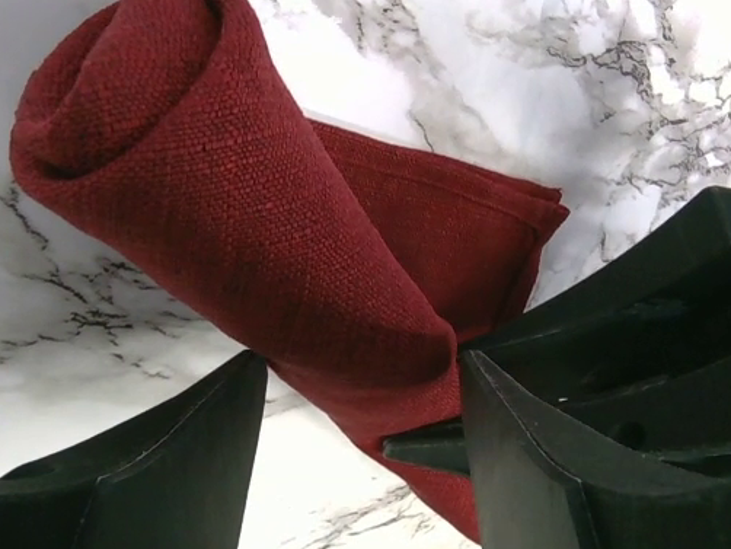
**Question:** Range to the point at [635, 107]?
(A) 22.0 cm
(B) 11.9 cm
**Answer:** (A)

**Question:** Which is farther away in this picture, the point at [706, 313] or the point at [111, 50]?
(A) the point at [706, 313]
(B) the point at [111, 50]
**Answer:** (A)

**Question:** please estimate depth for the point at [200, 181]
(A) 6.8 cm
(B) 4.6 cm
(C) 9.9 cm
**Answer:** (C)

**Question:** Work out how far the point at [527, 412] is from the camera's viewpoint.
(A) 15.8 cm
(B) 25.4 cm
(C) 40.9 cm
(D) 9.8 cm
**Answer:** (D)

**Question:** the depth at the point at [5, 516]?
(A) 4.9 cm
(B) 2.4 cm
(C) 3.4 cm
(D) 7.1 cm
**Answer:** (A)

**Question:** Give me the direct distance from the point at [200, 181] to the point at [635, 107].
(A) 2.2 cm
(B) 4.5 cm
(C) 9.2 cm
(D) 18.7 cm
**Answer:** (D)

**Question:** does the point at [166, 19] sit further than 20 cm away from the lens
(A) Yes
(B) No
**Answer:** (B)

